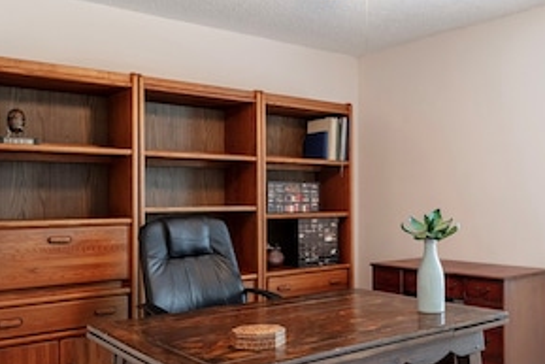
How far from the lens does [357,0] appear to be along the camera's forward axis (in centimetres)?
357

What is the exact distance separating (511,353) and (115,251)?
2.24 m

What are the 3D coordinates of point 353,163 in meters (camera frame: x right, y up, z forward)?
(0.63, 0.14, 4.50)

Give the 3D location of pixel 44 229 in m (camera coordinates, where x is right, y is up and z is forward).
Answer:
(-1.11, -0.24, 3.12)

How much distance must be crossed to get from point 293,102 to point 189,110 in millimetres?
698

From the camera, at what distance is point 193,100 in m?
3.90

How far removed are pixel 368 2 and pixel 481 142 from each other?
3.95ft

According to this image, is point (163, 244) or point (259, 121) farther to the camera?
point (259, 121)

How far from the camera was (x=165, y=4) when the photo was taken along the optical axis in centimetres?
376

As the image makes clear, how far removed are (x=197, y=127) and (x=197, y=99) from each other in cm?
36

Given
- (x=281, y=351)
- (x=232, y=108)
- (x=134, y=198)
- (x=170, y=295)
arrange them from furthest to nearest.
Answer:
(x=232, y=108)
(x=134, y=198)
(x=170, y=295)
(x=281, y=351)

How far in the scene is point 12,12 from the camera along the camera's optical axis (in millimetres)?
3515

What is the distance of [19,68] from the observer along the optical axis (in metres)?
3.10

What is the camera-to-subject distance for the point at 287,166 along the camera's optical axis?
14.6 feet

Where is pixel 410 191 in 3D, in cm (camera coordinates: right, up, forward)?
(107, -7, 447)

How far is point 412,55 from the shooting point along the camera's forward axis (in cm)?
446

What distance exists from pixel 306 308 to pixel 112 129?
6.08 feet

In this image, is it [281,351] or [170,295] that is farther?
[170,295]

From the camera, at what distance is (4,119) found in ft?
11.4

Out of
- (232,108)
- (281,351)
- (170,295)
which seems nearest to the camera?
(281,351)

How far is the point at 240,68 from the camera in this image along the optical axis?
435 cm

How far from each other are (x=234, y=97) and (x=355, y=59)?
5.26 ft
